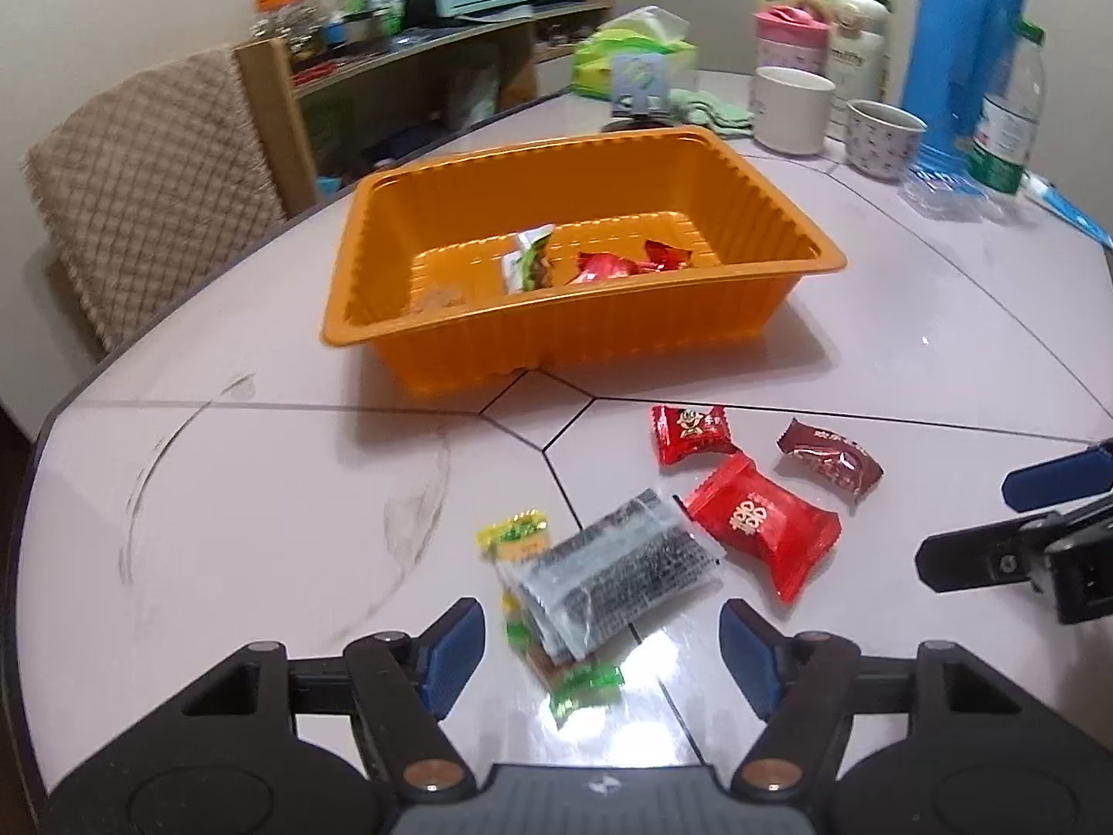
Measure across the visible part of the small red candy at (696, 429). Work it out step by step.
True size ≈ 3.7 cm
Edge pixels: (653, 438), (727, 423)
Size in the image = √((727 − 653)² + (438 − 423)²) = 76 px
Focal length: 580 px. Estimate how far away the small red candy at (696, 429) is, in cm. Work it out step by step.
Depth = focal length × true size ÷ size in the image = 580 × 3.7 ÷ 76 = 28.2 cm
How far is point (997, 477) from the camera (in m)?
0.273
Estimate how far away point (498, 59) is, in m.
1.063
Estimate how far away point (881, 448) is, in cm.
28.6
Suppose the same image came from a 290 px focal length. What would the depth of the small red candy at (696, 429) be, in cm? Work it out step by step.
Depth = focal length × true size ÷ size in the image = 290 × 3.7 ÷ 76 = 14.1 cm
